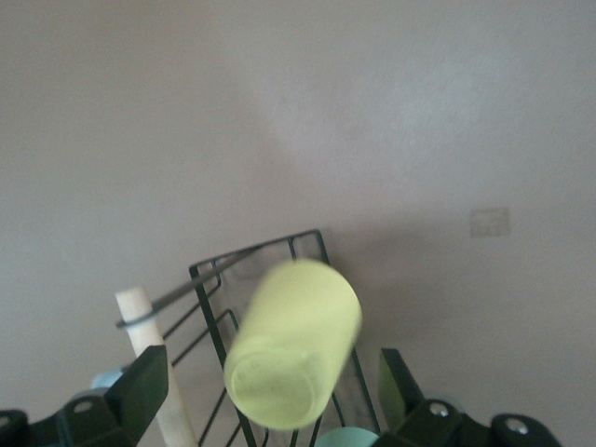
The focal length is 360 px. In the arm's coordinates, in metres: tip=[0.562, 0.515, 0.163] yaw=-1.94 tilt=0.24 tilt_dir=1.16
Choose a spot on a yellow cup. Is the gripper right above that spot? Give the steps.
Yellow cup: at (294, 340)
Going straight down, the gripper lands at: (288, 337)
Error right in the picture ≈ 0.003 m
Error up in the picture ≈ -0.002 m
Picture right, in the arm's axes = (cos(yaw), sin(yaw)) = (cos(-1.94), sin(-1.94)) = (-0.361, -0.933)
Picture up, in the arm's axes = (-sin(yaw), cos(yaw)) = (0.933, -0.361)
Move = error right × picture right + error up × picture up = 0.003 × (-0.361, -0.933) + (-0.002) × (0.933, -0.361) = (-0.003, -0.002) m
Goal = tip + move = (0.562, 0.515) + (-0.003, -0.002) = (0.559, 0.513) m
Distance to move = √((-0.003)² + (-0.002)²) = 0.004 m
Lined up (within 0.02 m)? 0.004 < 0.02, so yes
